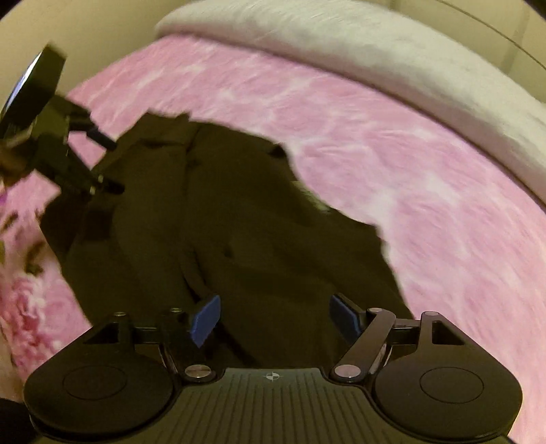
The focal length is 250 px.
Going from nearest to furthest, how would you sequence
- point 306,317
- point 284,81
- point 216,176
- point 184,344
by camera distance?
point 184,344 → point 306,317 → point 216,176 → point 284,81

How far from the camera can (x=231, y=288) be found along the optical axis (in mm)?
226

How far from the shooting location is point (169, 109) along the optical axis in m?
0.443

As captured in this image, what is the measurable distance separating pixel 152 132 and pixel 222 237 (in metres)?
0.238

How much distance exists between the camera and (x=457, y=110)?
36.5 centimetres

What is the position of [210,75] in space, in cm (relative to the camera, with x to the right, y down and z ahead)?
(-14.0, -39.6, 51.1)

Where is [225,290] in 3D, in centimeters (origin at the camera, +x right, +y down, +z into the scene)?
(-3.8, 4.7, 22.4)

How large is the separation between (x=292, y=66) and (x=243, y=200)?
0.451 metres

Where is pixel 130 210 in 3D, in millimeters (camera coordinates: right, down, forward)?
(-157, -32, 257)

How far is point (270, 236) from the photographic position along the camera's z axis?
0.252 meters

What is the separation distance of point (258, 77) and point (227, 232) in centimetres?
44.1

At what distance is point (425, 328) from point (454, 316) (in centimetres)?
28.3

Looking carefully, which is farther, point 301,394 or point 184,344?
point 184,344

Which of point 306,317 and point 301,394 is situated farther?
point 306,317

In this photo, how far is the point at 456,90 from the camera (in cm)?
34.8

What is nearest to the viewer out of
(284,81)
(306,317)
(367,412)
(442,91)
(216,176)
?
(367,412)

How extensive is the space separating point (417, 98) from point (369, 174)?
10.11 inches

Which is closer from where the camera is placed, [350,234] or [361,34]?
[350,234]

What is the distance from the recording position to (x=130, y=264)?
230 millimetres

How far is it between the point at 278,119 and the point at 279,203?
239 mm

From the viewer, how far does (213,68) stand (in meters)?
0.528

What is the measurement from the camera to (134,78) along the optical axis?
1.730ft

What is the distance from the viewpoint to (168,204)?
265mm
